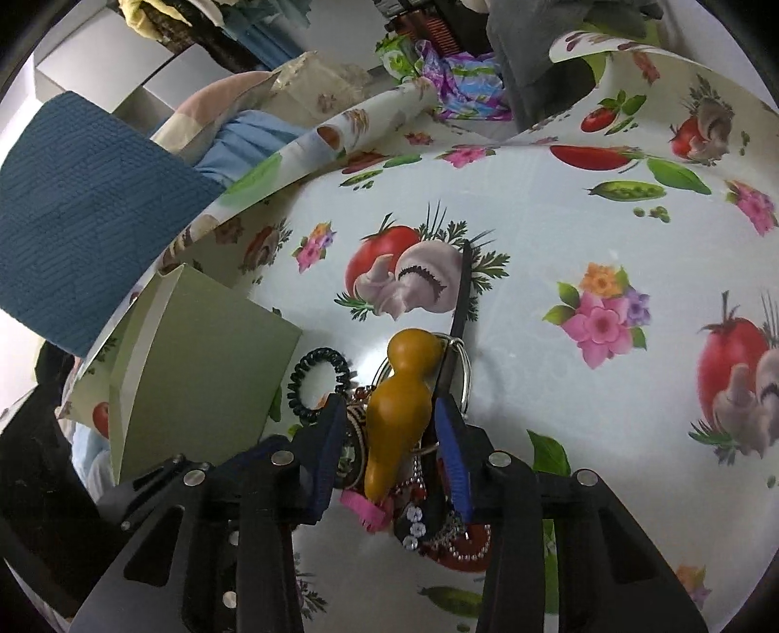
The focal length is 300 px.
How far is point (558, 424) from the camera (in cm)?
11.9
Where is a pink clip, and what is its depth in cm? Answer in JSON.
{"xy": [362, 511], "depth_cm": 13.4}
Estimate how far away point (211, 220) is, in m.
0.29
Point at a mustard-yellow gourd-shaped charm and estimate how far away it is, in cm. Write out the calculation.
Position in the image: (399, 409)
Endpoints: (367, 406), (426, 426)
Apparent size = √((426 - 367)² + (426 - 406)²) = 62 px
Real size ≈ 2.8 cm
Depth = focal length · real size / apparent size = 300 · 2.8 / 62 = 13.5 cm
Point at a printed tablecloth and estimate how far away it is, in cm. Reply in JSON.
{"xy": [559, 233], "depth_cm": 14.8}
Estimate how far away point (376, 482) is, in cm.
11.2
